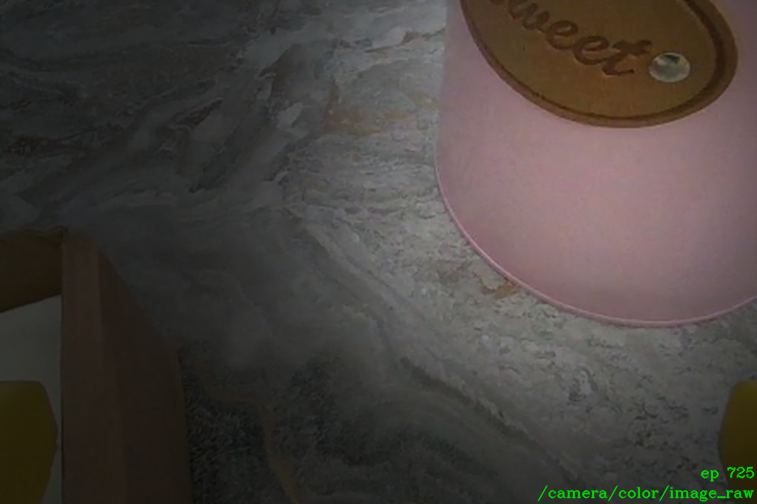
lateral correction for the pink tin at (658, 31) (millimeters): right: 41
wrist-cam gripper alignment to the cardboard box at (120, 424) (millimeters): left: 42, down: 11
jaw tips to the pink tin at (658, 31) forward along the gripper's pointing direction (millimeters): 32
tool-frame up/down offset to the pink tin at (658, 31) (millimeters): up: 47
